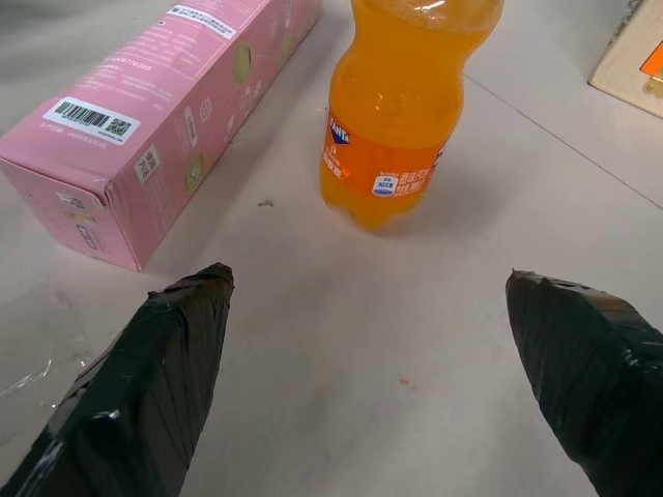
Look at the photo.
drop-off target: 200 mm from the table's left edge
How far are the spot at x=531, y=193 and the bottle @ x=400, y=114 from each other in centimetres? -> 12.4 cm
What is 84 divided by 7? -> 12
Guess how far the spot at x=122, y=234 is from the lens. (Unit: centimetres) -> 15.6 cm
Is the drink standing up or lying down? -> Standing upright
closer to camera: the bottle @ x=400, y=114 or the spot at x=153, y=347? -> The spot at x=153, y=347
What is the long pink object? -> A cardboard box
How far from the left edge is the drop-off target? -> The drop-off target is 200 mm from the table's left edge.
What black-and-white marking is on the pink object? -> A barcode label
